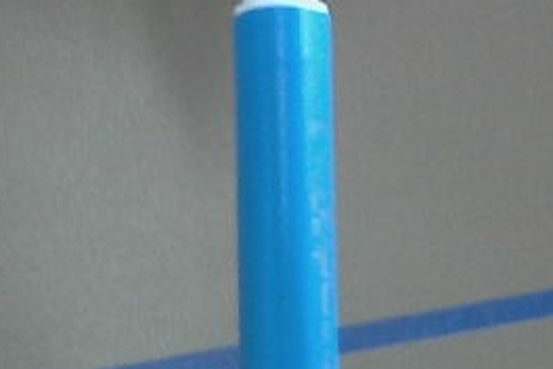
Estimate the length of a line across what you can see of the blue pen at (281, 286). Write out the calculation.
True span ≈ 1.3 cm
Opposite edges: (239, 287), (336, 285)
Span in pixels = √((336 − 239)² + (287 − 285)²) = 97 px
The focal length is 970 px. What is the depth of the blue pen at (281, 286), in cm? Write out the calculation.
Depth = focal length × true span / span in pixels = 970 × 1.3 / 97 = 13.0 cm
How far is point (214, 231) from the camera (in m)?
0.305
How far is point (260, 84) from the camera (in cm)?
13.3
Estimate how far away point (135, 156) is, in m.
0.293
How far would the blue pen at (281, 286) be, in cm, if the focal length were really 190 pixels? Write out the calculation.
Depth = focal length × true span / span in pixels = 190 × 1.3 / 97 = 2.5 cm
